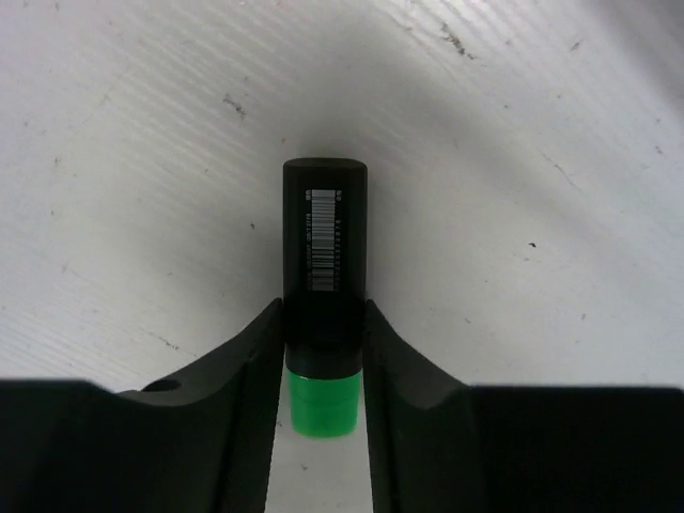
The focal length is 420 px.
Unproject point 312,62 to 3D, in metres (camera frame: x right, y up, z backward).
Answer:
(-0.008, 0.053, -0.110)

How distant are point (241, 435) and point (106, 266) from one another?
3.94 inches

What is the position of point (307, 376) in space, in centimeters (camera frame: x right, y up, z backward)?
(-1.1, -3.7, -13.6)

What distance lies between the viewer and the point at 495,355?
0.522 ft

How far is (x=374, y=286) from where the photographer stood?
0.145 metres

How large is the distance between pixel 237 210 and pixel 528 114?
0.090 metres

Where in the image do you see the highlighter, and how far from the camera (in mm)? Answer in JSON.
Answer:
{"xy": [324, 230], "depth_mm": 119}

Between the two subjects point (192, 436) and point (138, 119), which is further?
point (138, 119)

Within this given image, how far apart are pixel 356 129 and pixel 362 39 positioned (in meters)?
0.023

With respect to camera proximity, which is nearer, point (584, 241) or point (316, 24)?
point (316, 24)

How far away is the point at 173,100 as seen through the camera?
0.116 meters

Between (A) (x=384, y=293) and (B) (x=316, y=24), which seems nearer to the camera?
(B) (x=316, y=24)

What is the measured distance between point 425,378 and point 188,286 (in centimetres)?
9.7

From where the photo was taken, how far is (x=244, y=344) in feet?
0.331

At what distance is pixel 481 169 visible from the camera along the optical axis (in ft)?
0.406

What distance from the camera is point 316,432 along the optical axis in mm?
143

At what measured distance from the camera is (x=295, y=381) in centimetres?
14.0

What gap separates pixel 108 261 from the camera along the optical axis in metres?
0.142
